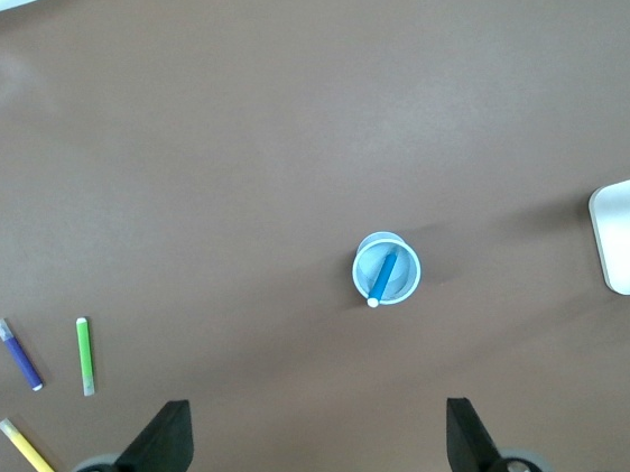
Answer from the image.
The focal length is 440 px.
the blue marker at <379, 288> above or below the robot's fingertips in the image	above
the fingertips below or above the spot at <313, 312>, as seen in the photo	below
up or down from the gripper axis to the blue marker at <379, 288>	down
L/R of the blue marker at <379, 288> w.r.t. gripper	right
